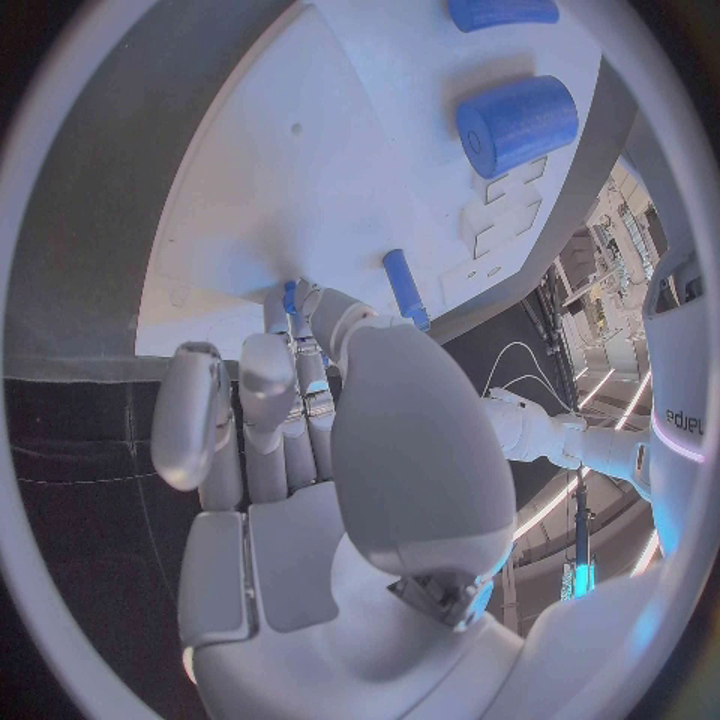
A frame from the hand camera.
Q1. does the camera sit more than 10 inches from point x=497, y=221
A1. No

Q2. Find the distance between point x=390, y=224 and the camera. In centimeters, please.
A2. 12.2

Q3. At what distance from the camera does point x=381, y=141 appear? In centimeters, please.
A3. 7.3

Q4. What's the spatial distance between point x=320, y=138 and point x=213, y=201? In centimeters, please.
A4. 5.1

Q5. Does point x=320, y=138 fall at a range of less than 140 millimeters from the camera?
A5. Yes

